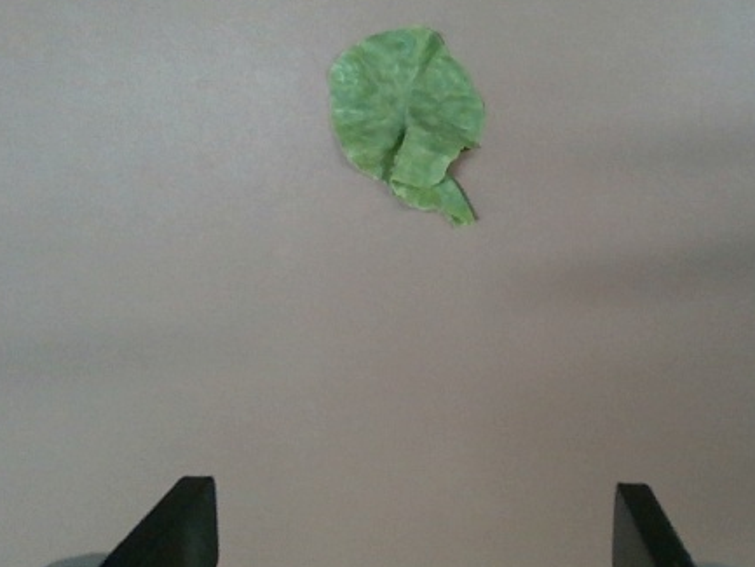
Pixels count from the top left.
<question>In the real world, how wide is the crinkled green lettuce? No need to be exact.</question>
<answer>Looks like 4 in.</answer>
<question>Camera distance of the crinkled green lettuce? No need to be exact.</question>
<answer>The depth is 19 in.</answer>
